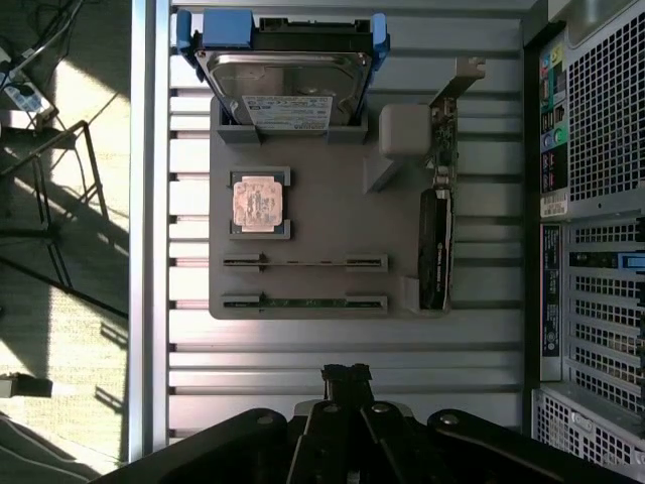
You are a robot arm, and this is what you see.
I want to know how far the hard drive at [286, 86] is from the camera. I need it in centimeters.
25.3
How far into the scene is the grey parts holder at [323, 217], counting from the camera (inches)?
14.3
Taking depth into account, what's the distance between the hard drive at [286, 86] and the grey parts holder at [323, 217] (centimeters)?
13.6
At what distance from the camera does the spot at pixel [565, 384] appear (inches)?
13.6
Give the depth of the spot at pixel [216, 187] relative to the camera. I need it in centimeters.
36.3
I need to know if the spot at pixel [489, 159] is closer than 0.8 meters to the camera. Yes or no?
Yes.
